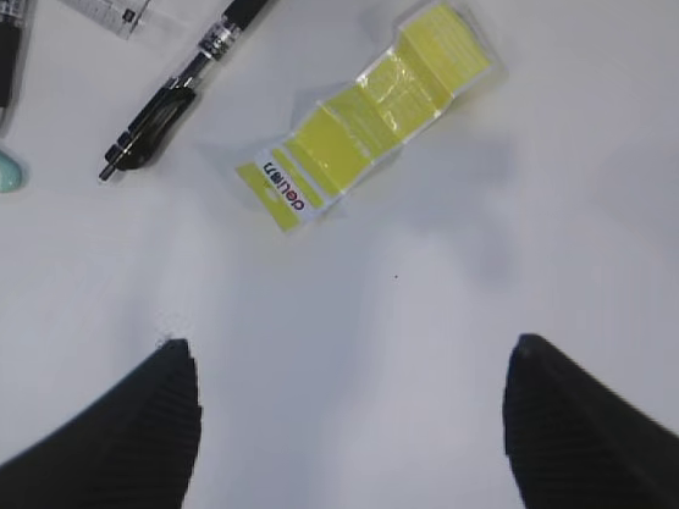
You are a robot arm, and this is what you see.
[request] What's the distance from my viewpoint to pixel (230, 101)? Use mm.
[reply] about 279 mm
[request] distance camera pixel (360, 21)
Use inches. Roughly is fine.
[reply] about 11 in
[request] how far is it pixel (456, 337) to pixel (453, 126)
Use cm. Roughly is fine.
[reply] about 10 cm
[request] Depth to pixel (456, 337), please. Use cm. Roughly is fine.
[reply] about 28 cm
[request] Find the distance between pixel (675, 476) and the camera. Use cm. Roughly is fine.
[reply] about 7 cm
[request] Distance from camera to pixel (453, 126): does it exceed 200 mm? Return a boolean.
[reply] true
